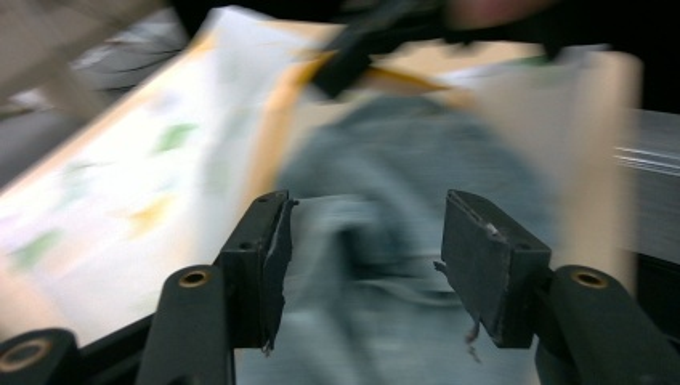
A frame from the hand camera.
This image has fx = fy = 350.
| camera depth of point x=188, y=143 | 40 centimeters. |
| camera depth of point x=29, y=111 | 184 centimeters. |
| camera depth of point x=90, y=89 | 147 centimeters. |
